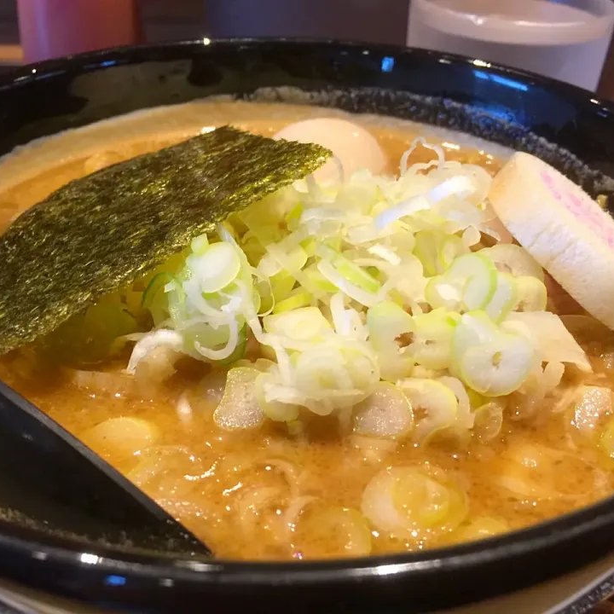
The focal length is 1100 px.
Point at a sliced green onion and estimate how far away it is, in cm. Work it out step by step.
Pixel: (412, 503)
Edge pixels: (362, 497), (467, 510)
Span in the image = √((467 - 362)² + (510 - 497)²) = 106 px
Actual span ≈ 1.9 cm
Distance = focal length × actual span / span in the image = 1100 × 1.9 / 106 = 19.7 cm
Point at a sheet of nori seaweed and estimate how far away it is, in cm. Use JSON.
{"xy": [123, 228], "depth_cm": 22.9}
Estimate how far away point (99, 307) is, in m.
0.220
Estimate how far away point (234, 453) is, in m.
0.204
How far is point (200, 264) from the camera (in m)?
0.215
